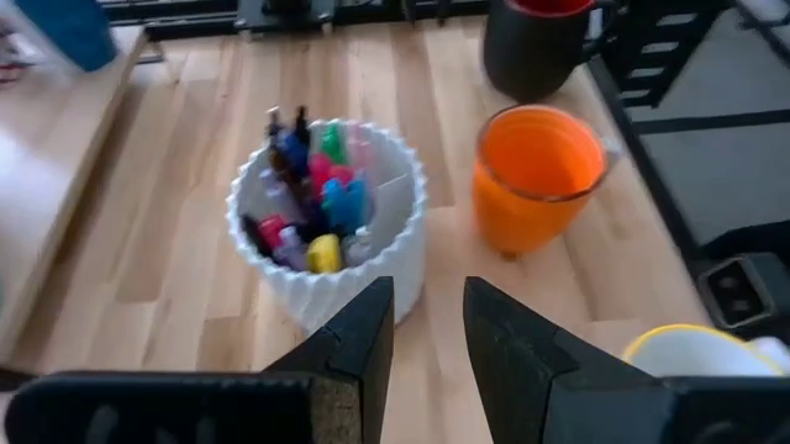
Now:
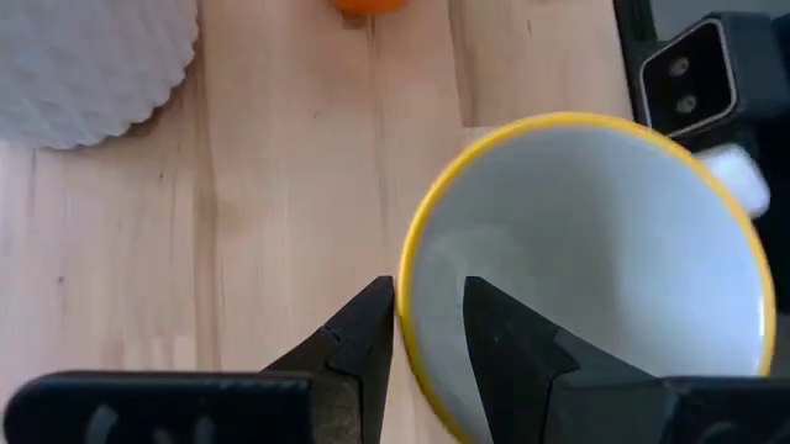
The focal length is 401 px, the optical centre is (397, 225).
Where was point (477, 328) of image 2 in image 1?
on the gripper
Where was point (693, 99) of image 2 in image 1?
[745, 302]
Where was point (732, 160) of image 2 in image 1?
[770, 345]
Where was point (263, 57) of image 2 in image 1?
[458, 280]
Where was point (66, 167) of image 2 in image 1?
hidden
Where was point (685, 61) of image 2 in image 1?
[730, 279]
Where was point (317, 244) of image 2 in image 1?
hidden
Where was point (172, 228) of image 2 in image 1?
[413, 390]
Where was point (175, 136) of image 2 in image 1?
[411, 330]
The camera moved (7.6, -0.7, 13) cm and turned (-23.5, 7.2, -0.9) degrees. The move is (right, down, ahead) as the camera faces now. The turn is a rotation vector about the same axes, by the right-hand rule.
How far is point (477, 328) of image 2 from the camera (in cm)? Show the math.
In image 1: it moves with the camera, so can't triangulate
Depth: about 9.1 cm
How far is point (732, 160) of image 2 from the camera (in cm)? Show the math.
In image 1: (770, 345)
Lens distortion: small
Without the rotation = (770, 345) rotated by (23.5, -7.2, 0.9) degrees = (675, 178)
Parallax in x = 675 - 732 = -57 px
Pixels from centre = 675 - 397 = 278 px
Depth = (focal length * move right - pixels from centre * move ahead) / parallax = (401 * 7.6 - 278 * 13) / (-57) = (3047.6 - 3614) / (-57) = -566.4 / (-57) = 9.9 cm
